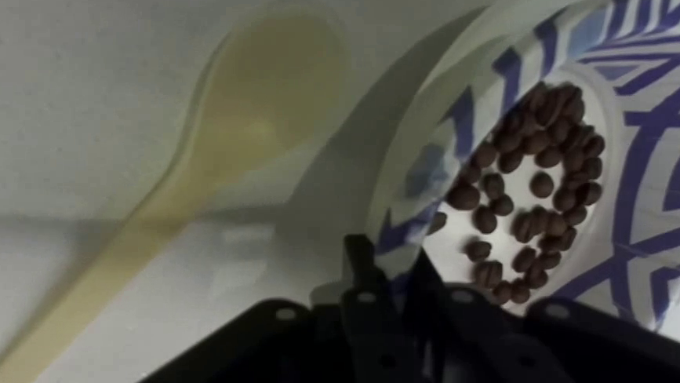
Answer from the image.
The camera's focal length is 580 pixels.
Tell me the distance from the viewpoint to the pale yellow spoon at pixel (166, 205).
About 6.4 inches.
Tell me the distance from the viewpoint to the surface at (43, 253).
About 6.0 inches.
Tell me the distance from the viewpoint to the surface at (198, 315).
About 7.3 inches.
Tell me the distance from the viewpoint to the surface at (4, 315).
About 6.0 inches.
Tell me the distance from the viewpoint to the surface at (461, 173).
About 7.8 inches.
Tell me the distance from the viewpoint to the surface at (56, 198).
About 5.9 inches.
